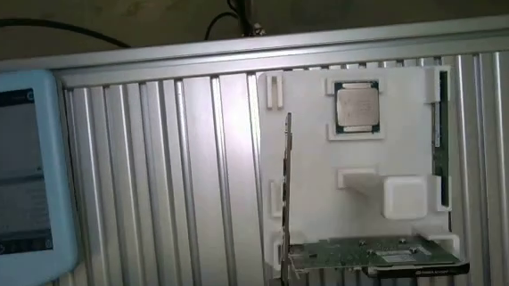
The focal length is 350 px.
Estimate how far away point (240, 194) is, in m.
0.380
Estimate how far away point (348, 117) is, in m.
0.352
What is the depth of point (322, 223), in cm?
36.8
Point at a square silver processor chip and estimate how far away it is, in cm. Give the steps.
Pixel: (357, 98)
Endpoints: (356, 83), (358, 131)
Apparent size = sqrt((358 - 356)**2 + (131 - 83)**2) = 48 px
True size ~ 4.8 cm
Depth = focal length * true size / apparent size = 350 * 4.8 / 48 = 35.0 cm
